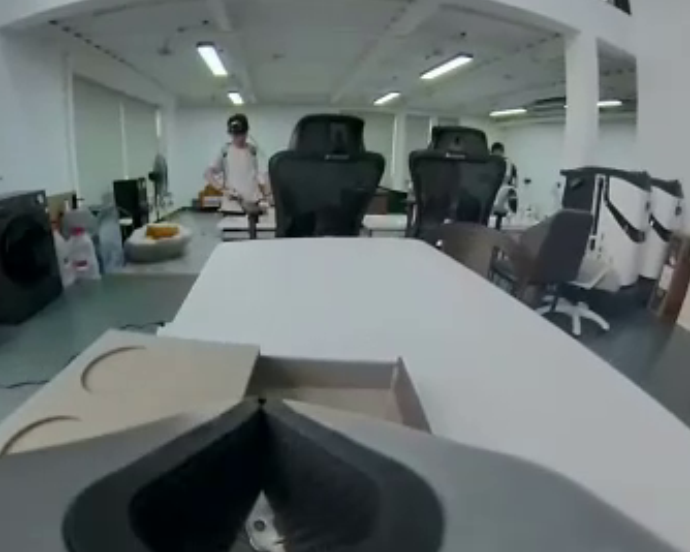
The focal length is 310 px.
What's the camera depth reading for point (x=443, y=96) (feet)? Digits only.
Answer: 18.8
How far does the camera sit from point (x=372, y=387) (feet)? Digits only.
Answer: 1.1
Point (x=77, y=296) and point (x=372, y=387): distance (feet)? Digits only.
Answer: 8.3
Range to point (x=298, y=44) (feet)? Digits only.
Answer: 11.1
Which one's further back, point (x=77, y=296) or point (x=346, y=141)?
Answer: point (x=77, y=296)
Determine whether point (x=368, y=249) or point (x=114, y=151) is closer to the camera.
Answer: point (x=368, y=249)
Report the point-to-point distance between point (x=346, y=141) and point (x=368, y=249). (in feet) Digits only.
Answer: 1.9
